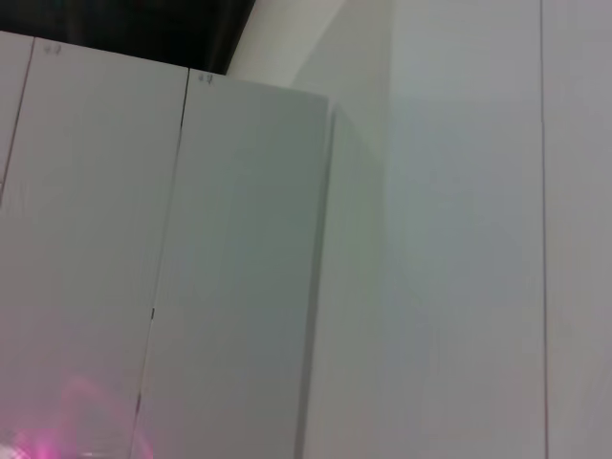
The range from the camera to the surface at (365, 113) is 122 cm.
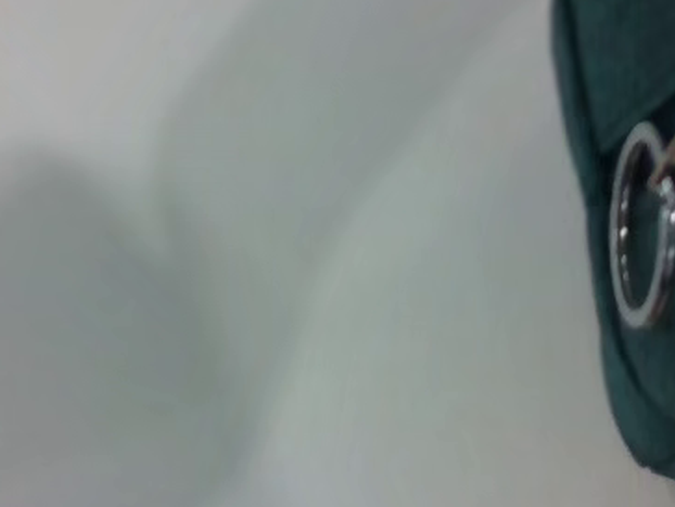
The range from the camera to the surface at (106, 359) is 32 cm.
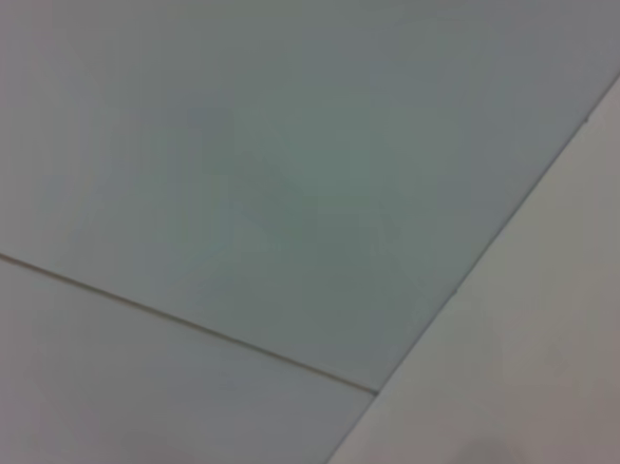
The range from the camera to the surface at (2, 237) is 44 cm.
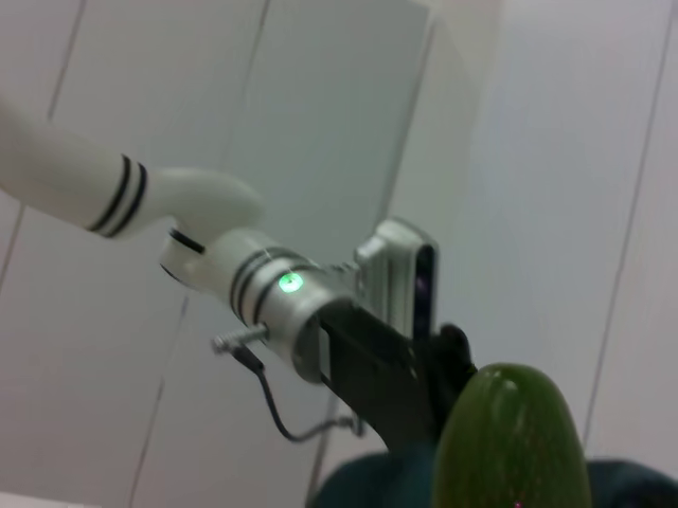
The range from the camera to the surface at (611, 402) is 63 cm.
